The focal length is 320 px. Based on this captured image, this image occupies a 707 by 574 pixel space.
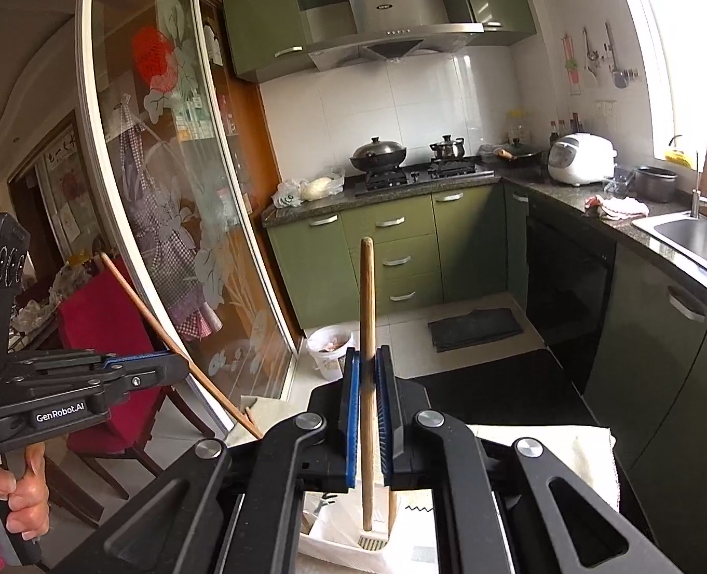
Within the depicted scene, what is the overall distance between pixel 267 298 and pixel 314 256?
33.9 centimetres

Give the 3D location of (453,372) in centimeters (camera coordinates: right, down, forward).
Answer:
(47.6, 41.1, 143.7)

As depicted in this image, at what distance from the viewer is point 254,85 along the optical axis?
1.71 m

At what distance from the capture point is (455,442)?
0.07 meters

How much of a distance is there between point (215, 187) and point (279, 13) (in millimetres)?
1070

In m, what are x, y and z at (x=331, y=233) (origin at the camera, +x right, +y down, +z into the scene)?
(-0.112, -0.278, 1.641)

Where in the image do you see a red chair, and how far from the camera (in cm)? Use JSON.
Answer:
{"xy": [104, 324], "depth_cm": 81.0}

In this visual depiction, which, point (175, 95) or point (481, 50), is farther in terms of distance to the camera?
point (481, 50)

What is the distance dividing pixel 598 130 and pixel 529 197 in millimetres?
622

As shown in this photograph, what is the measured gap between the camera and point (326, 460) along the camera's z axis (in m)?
0.07

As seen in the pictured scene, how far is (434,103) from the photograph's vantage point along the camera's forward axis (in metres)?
1.77

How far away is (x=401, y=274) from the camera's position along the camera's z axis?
1.75 metres

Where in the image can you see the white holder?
(344, 542)

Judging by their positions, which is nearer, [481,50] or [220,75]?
[220,75]

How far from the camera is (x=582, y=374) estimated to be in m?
0.99

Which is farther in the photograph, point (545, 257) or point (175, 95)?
point (545, 257)

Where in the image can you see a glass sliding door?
(168, 230)

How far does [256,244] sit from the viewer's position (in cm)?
152.6

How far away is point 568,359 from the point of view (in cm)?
110.5

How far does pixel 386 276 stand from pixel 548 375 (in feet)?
3.27
